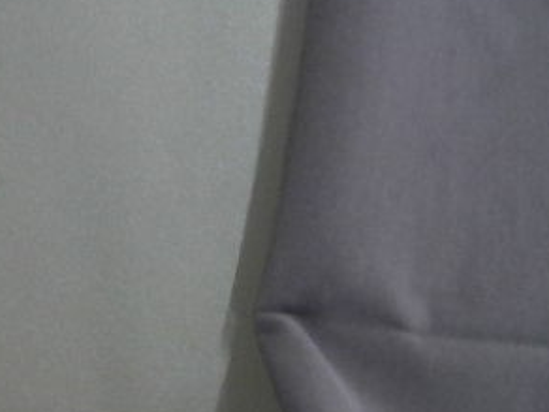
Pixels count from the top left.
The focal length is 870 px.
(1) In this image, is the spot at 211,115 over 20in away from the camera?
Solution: No.
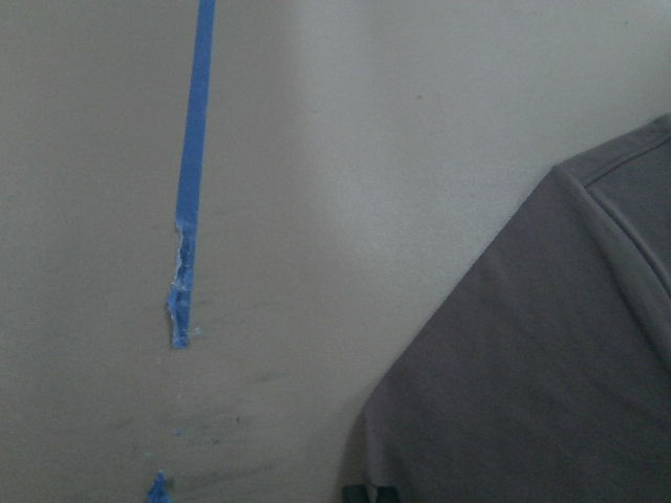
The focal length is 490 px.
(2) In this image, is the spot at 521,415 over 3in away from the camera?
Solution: Yes.
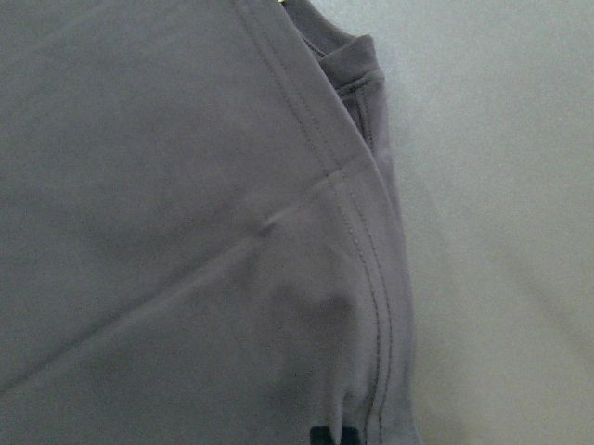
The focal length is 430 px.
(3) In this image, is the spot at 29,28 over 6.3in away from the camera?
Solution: Yes.
